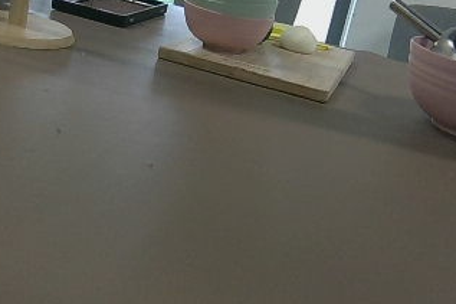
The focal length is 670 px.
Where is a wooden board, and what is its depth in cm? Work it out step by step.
Position in the image: (311, 77)
Edge pixels: (182, 63), (343, 75)
Apparent size = sqrt((343 - 182)^2 + (75 - 63)^2) = 161 px
True size ≈ 23.6 cm
Distance from the camera = focal length * true size / apparent size = 670 * 23.6 / 161 = 98.2 cm
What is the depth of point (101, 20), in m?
1.051
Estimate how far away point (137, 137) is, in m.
0.619
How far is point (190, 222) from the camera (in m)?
0.480
